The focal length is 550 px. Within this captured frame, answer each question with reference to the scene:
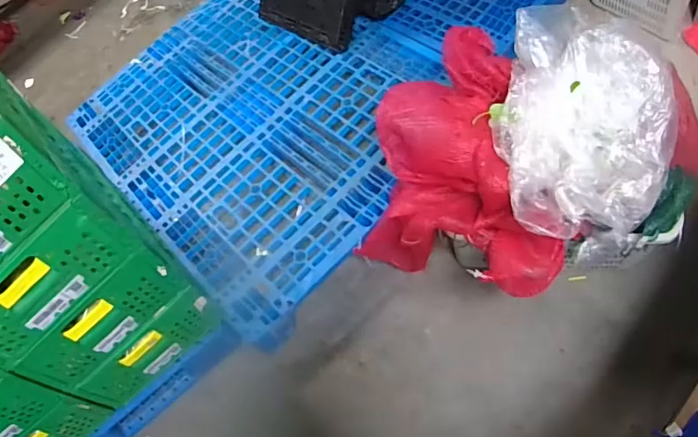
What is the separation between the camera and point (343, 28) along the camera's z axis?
187.0 cm

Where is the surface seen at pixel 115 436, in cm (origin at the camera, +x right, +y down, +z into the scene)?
(-65.2, 68.1, 142.0)

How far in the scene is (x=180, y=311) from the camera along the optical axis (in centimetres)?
125.6

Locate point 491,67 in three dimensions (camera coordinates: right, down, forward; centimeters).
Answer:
(37.9, -37.5, 134.0)

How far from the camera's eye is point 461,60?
52.06 inches

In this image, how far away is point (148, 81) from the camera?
194.1 cm

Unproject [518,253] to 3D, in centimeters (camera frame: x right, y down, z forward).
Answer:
(35.3, 8.1, 109.4)

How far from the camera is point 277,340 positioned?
4.758ft

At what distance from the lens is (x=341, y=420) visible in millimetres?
1373

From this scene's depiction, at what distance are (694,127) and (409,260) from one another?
2.918 ft

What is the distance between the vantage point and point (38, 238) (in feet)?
2.653

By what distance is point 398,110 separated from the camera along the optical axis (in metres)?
1.194

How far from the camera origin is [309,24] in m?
1.924
